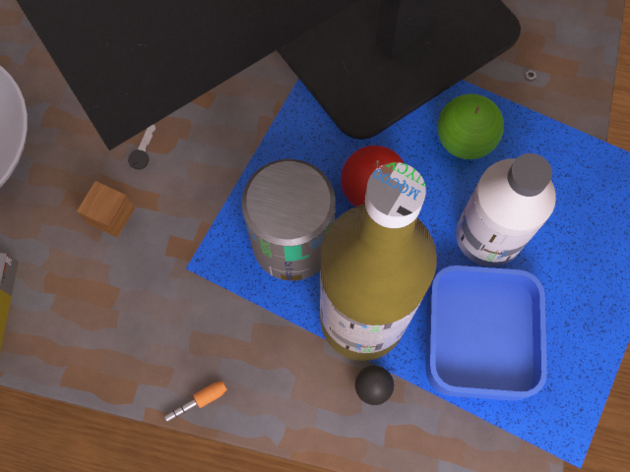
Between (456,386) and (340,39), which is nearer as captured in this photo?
(456,386)

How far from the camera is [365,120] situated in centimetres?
71.3

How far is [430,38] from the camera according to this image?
743 mm

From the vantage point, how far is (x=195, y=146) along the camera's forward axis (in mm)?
717

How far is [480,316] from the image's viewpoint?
0.658 m

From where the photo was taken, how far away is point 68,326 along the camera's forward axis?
66.0 cm

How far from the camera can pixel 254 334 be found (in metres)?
0.657

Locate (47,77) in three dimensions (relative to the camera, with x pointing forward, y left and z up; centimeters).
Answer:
(74.3, 26.9, 16.0)

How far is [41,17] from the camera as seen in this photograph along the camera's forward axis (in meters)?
0.443

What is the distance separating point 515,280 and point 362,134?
198 millimetres

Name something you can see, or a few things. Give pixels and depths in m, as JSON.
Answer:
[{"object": "plug", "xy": [199, 399], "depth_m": 0.626}, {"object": "ball", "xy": [374, 384], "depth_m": 0.610}]

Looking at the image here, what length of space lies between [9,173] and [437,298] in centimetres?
39.9

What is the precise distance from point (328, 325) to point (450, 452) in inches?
6.12

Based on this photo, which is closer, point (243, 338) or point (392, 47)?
point (243, 338)

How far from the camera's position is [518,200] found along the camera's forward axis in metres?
0.564

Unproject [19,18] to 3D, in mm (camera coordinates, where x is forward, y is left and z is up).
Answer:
(765, 306, 226)

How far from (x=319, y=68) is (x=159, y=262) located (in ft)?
0.807

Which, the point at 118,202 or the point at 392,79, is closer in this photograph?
the point at 118,202
